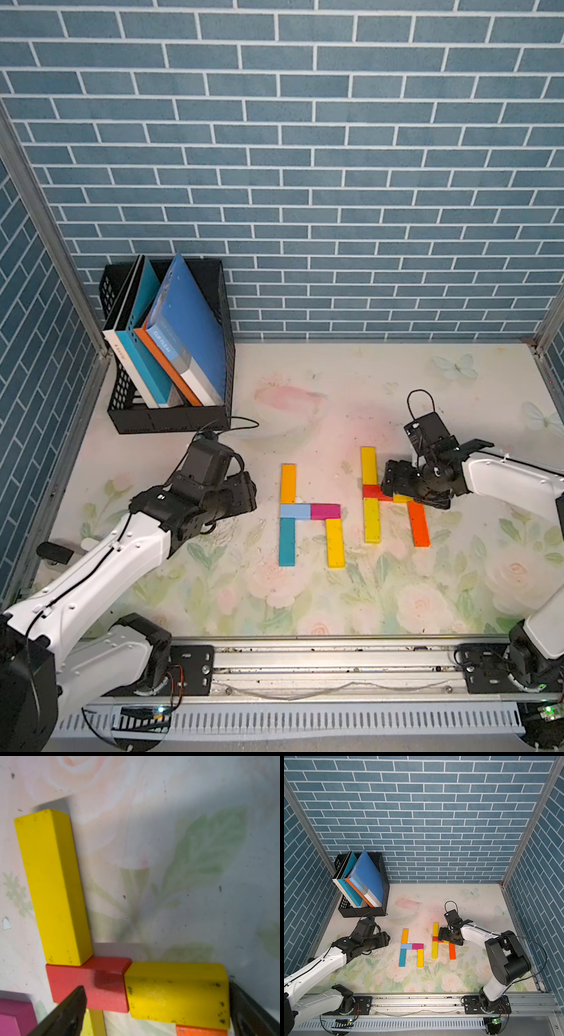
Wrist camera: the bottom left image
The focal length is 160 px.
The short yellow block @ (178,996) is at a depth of 3.5in.
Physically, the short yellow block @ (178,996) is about 2.3in in length.
